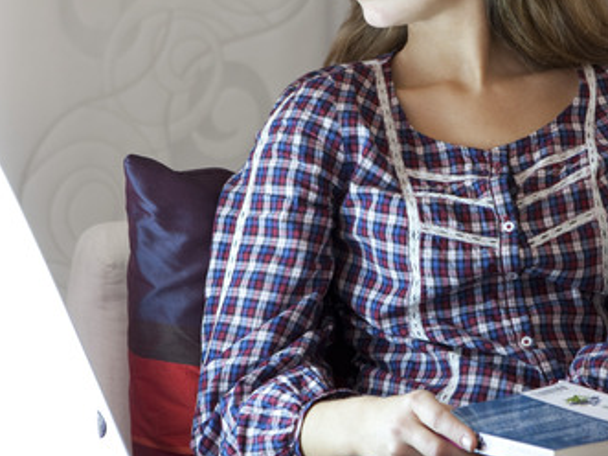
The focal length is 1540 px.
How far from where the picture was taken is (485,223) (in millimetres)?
1550

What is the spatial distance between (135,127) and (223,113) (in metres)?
0.17

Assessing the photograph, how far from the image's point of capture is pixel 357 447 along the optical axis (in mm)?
1392

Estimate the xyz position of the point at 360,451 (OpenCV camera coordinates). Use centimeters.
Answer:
(5, 20, 139)

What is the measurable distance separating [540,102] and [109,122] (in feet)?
3.88

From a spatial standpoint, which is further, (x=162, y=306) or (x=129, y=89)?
(x=129, y=89)

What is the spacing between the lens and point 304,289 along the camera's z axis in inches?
60.2

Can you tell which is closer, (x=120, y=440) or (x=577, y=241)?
(x=120, y=440)

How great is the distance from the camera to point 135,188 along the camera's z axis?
65.5 inches

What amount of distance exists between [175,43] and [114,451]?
60.3 inches

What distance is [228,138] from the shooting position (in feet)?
9.17

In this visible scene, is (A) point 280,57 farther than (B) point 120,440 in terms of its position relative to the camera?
Yes

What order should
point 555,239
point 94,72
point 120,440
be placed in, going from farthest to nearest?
1. point 94,72
2. point 555,239
3. point 120,440

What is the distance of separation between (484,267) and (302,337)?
194 millimetres

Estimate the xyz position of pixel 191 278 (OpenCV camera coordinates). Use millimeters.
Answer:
(-118, 53, 1628)

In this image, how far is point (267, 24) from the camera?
281 cm

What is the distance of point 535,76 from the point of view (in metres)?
1.71

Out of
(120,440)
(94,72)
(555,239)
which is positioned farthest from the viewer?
(94,72)

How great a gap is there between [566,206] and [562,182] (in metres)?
0.03

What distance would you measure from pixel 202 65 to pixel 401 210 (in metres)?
1.27

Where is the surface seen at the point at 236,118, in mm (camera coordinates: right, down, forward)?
(-124, -199, 2801)

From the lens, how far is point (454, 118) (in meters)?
1.64

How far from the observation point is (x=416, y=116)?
1.64 meters
